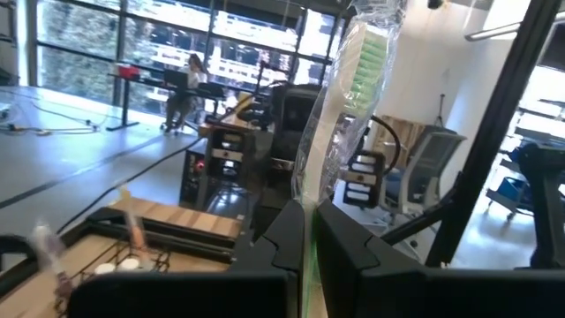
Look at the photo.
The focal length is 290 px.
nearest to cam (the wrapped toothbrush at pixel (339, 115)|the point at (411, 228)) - The wrapped toothbrush at pixel (339, 115).
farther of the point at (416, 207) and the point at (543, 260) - The point at (416, 207).
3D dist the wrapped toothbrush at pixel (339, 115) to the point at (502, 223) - 4.63m.
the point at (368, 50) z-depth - 0.11m.
